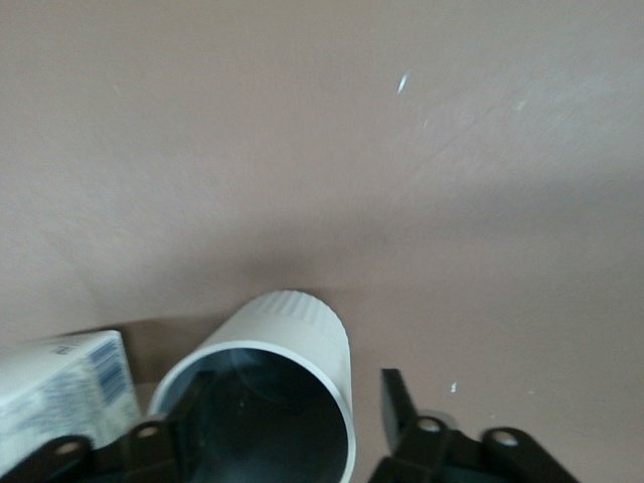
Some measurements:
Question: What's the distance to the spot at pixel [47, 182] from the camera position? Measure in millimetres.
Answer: 240mm

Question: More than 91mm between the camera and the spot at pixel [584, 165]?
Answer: yes

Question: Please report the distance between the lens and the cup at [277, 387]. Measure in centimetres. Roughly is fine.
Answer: 22cm

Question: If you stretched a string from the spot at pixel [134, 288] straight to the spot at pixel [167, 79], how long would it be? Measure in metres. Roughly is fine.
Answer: 0.13m

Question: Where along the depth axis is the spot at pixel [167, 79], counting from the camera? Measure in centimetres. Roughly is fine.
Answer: 23cm

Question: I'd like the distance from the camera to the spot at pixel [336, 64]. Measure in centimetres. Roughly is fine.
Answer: 22cm

